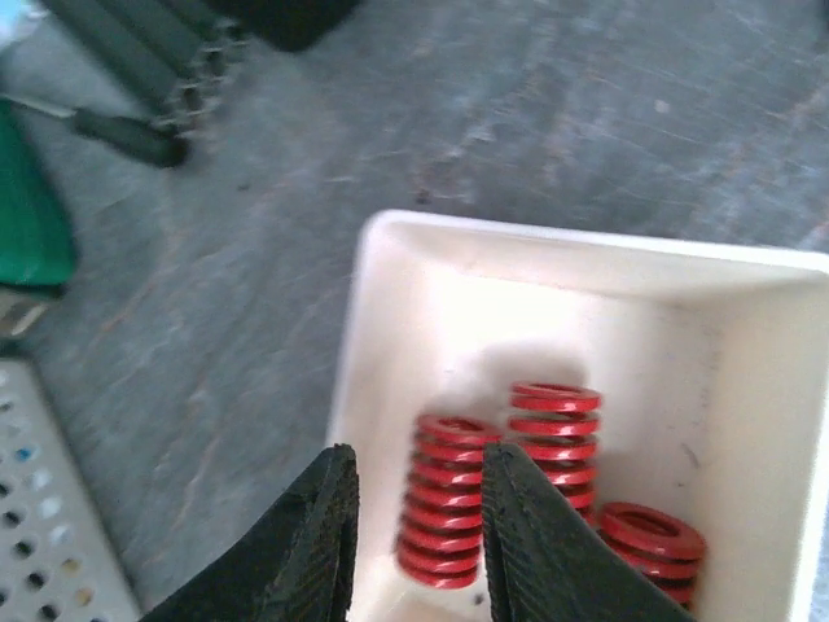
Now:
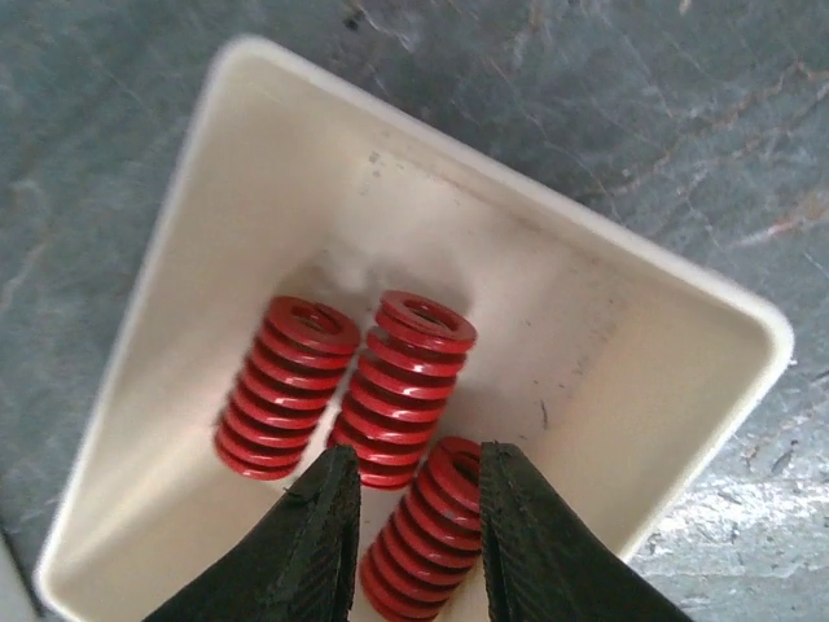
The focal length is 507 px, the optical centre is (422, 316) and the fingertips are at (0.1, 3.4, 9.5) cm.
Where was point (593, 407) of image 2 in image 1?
[731, 430]
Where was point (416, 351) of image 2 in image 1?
[553, 419]
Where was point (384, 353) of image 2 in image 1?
[526, 429]
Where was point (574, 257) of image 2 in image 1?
[658, 307]
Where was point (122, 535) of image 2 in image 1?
out of view
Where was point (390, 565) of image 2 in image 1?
out of view
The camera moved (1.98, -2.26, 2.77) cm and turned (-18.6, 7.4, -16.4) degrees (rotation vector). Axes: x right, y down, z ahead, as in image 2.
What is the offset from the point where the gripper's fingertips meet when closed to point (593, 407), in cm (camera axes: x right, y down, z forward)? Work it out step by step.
In image 1: (731, 430)
Lens distortion: small
With the camera's turn undone = (731, 430) rotated by (18.6, -7.4, 16.4) degrees = (620, 329)
Shift in y = 329 - 407 = -78 px
Pixels from centre = 329 - 316 = 13 px
Depth = (focal length × move down - pixels from centre × move ahead) / shift = (507 × (-2.26) - 13 × 2.77) / (-78) = (-1145.82 - 36.01) / (-78) = -1181.83 / (-78) = 15.2 cm
Right of the camera = (x - centre x) × depth / focal length = (593 - 422) × 15.2 / 507 = 5.1 cm
Down from the camera = (y - centre y) × depth / focal length = (407 - 316) × 15.2 / 507 = 2.7 cm
Offset = (right, down, depth) - fingertips = (5.1, 2.7, 15.2) - (0.1, 3.4, 9.5) = (5.0, -0.7, 5.7) cm
Between the fingers? no
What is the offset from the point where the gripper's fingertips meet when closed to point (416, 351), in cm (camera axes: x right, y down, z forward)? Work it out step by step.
In image 1: (553, 419)
Lens distortion: small
With the camera's turn undone = (553, 419) rotated by (18.6, -7.4, 16.4) degrees = (474, 277)
Shift in y = 277 - 351 = -74 px
Pixels from centre = 277 - 316 = -39 px
Depth = (focal length × move down - pixels from centre × move ahead) / shift = (507 × (-2.26) - (-39) × 2.77) / (-74) = (-1145.82 - (-108.03)) / (-74) = -1037.79 / (-74) = 14.0 cm
Right of the camera = (x - centre x) × depth / focal length = (416 - 422) × 14.0 / 507 = -0.2 cm
Down from the camera = (y - centre y) × depth / focal length = (351 - 316) × 14.0 / 507 = 1.0 cm
Offset = (right, down, depth) - fingertips = (-0.2, 1.0, 14.0) - (0.1, 3.4, 9.5) = (-0.3, -2.4, 4.5) cm
Between the fingers? no
